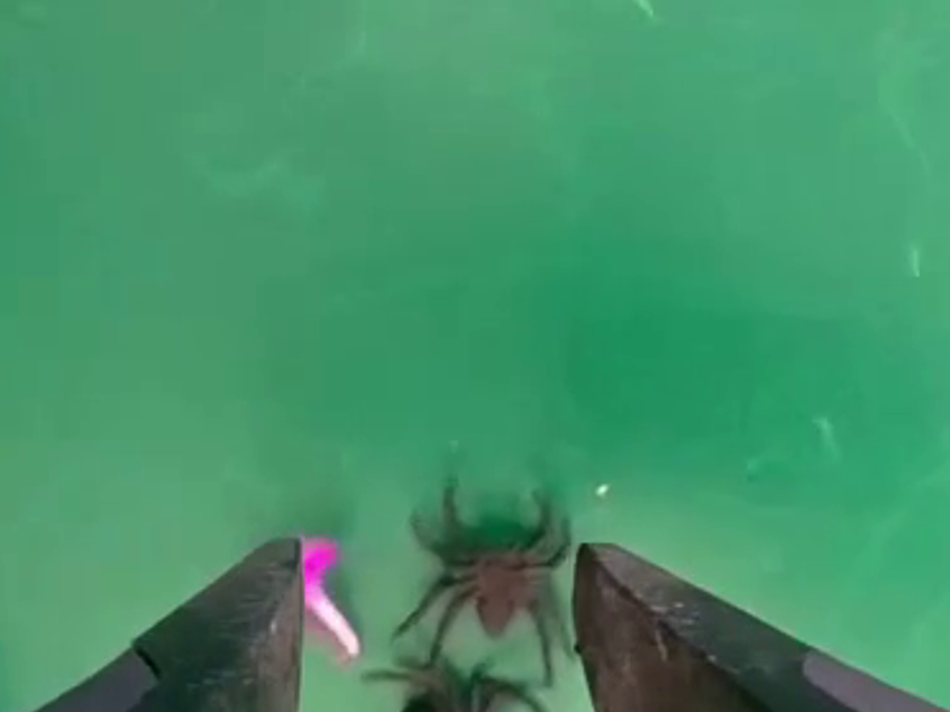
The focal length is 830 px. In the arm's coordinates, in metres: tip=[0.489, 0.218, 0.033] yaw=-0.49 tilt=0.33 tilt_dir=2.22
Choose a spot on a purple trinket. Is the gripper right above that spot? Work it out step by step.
Purple trinket: at (326, 603)
Where the gripper would land: (498, 534)
Error right in the image ≈ -0.029 m
Error up in the image ≈ -0.014 m
Image right, in the arm's axes = (cos(yaw), sin(yaw)) = (cos(-0.49), sin(-0.49)) = (0.882, -0.471)
Image up, in the arm's axes = (-sin(yaw), cos(yaw)) = (0.471, 0.882)
Move = error right × image right + error up × image up = -0.029 × (0.882, -0.471) + (-0.014) × (0.471, 0.882) = (-0.032, 0.001) m
Target = tip + move = (0.489, 0.218) + (-0.032, 0.001) = (0.457, 0.219) m
Distance to move = √((-0.032)² + 0.001²) = 0.032 m
Lined up (within 0.02 m)? 0.032 ≥ 0.02, so no
